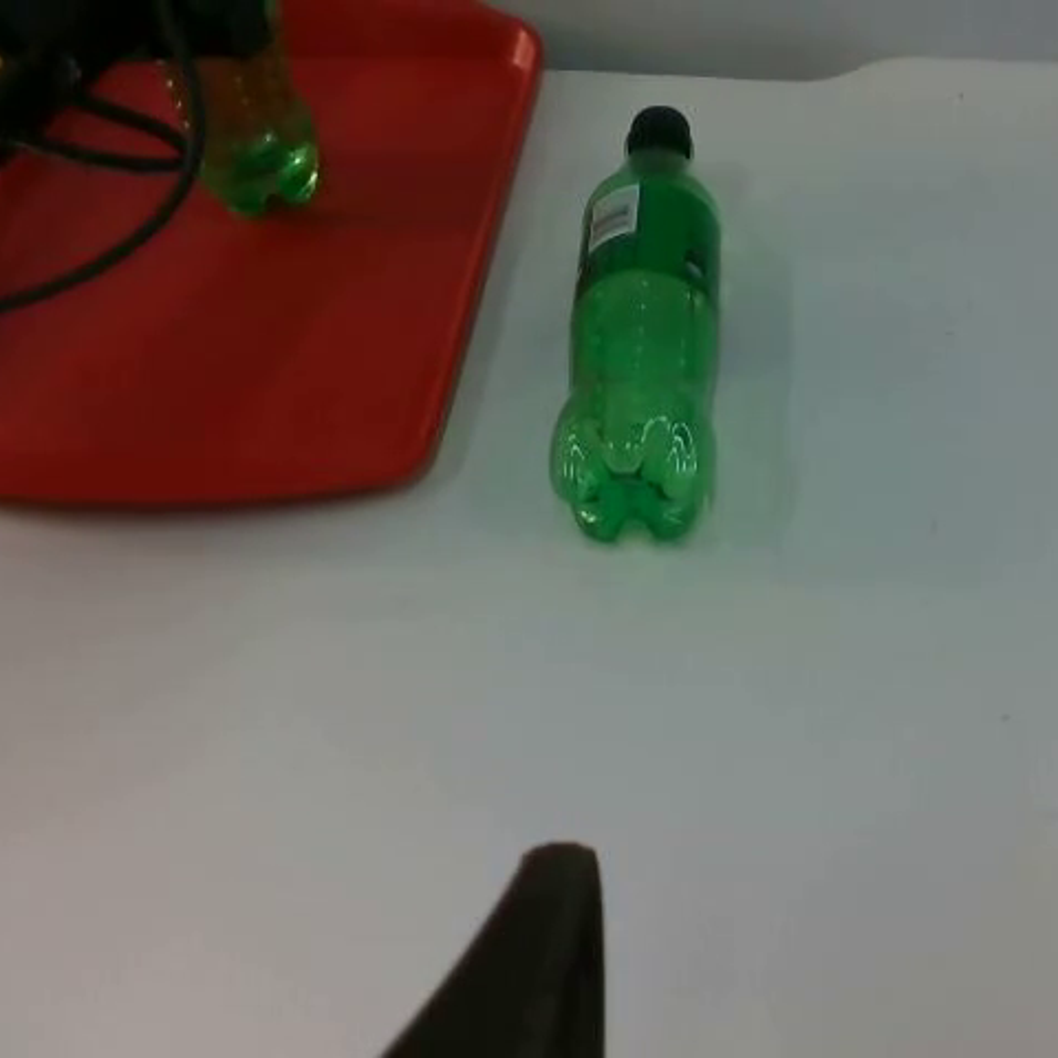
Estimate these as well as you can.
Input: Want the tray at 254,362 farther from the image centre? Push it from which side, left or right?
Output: right
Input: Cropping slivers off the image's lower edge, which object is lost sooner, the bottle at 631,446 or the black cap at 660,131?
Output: the bottle
